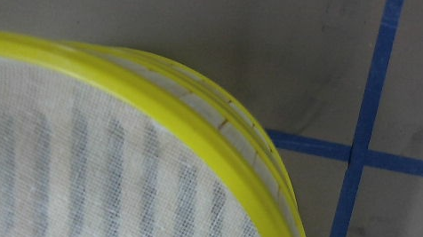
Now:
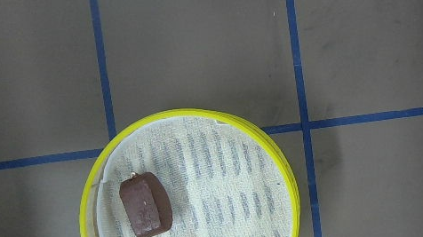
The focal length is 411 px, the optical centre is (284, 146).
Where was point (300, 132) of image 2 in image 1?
[343, 165]
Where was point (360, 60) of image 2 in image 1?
out of view
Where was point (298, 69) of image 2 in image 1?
[386, 35]
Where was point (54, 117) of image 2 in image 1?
out of view
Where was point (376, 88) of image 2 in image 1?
out of view
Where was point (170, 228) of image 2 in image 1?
out of view
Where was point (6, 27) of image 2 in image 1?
out of view
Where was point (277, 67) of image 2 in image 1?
[345, 16]
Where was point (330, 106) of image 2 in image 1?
[421, 132]
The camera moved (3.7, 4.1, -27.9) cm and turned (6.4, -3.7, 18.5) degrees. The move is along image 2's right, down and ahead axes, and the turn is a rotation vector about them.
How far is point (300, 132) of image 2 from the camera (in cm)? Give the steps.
In image 1: (343, 165)
Lens distortion: small
With the camera's turn undone = (343, 165) rotated by (-6.4, 3.7, -18.5) degrees = (381, 187)
Disparity in x = 381 − 300 = 81 px
Pixels from centre = 381 − 284 = 97 px
Depth = (focal length × move right − pixels from centre × move ahead) ÷ disparity = (411 × 3.7 − 97 × (-27.9)) ÷ 81 = (1520.7 − (-2706.3)) ÷ 81 = 4227 ÷ 81 = 52.2 cm
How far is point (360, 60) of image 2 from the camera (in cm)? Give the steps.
In image 1: out of view, so can't triangulate
Depth ≈ 51.6 cm
